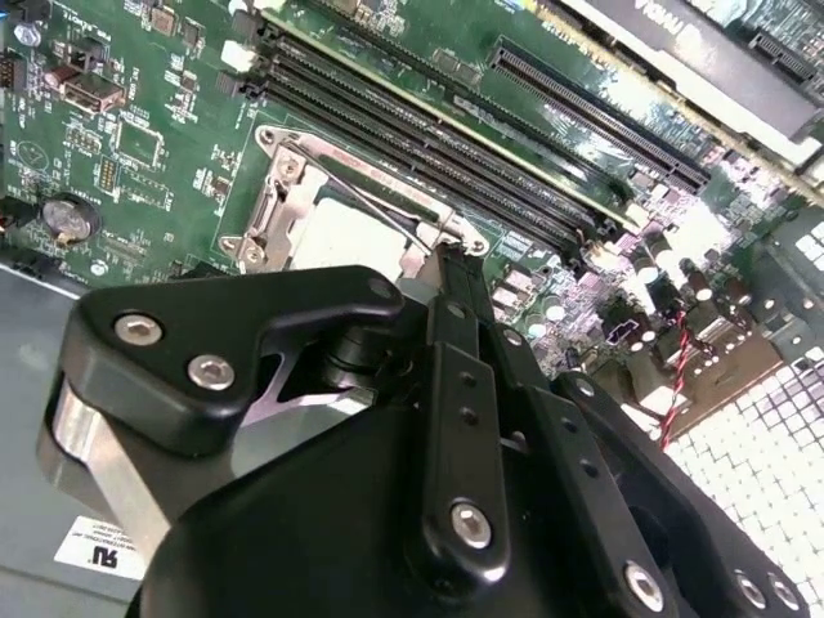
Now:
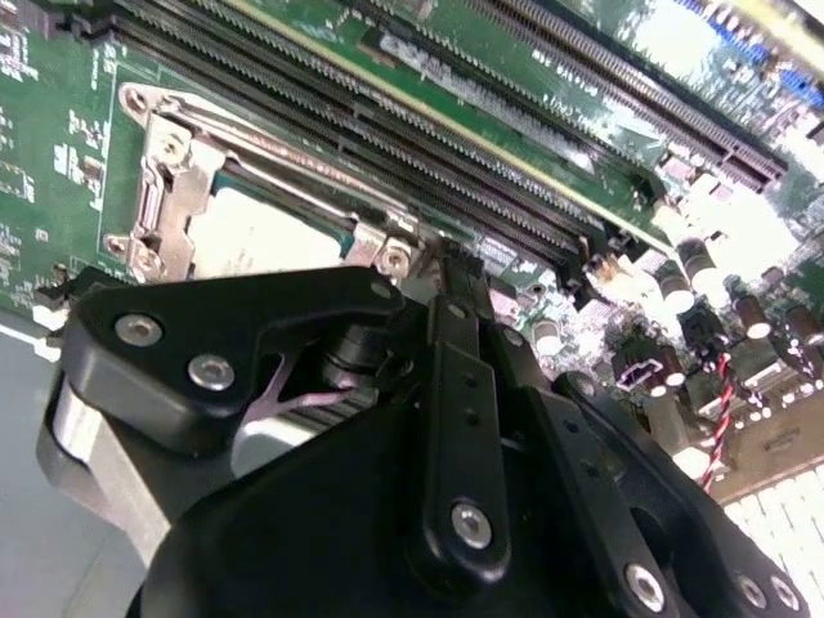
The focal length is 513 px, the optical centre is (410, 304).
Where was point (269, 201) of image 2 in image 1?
[357, 208]
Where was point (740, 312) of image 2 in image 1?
[692, 284]
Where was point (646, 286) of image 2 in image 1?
[624, 265]
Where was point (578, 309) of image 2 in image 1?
[577, 279]
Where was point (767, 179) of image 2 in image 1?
[699, 185]
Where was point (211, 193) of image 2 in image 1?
[314, 202]
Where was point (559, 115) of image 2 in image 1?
[561, 144]
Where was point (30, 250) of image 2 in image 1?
[156, 249]
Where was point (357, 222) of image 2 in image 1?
[419, 221]
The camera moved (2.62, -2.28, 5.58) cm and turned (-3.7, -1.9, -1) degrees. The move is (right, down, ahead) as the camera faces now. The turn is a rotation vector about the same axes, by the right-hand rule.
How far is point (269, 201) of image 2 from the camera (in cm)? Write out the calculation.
In image 1: (357, 208)
Lens distortion: small
Corrected for the turn = (357, 208) rotated by (3.7, 1.9, 1) degrees = (376, 173)
Disparity in x = 376 - 269 = 107 px
Pixels from centre = 376 - 410 = -34 px
Depth = (focal length * move right - pixels from centre * move ahead) / disparity = (513 * 2.62 - (-34) * 5.58) / 107 = (1344.06 - (-189.72)) / 107 = 1533.78 / 107 = 14.3 cm
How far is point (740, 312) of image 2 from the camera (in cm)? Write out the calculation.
In image 1: (692, 284)
Lens distortion: small
Corrected for the turn = (692, 284) rotated by (3.7, 1.9, 1) degrees = (716, 255)
Disparity in y = 255 - 312 = -57 px
Pixels from centre = 255 - 304 = -49 px
Depth = (focal length * move down - pixels from centre * move ahead) / disparity = (513 * (-2.28) - (-49) * 5.58) / (-57) = (-1169.64 - (-273.42)) / (-57) = -896.22 / (-57) = 15.7 cm
